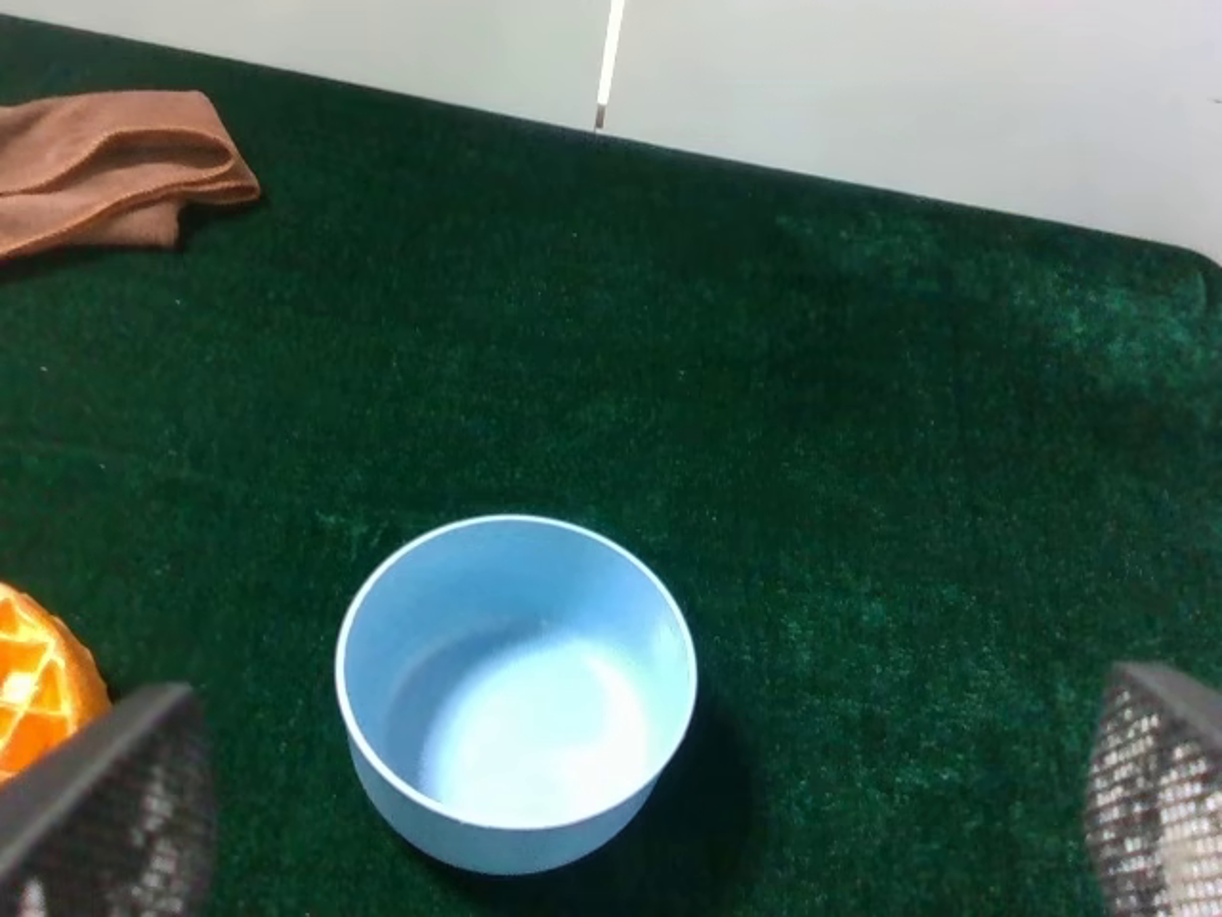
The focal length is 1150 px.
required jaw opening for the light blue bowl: 11.4 centimeters.
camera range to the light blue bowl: 42.2 centimeters.
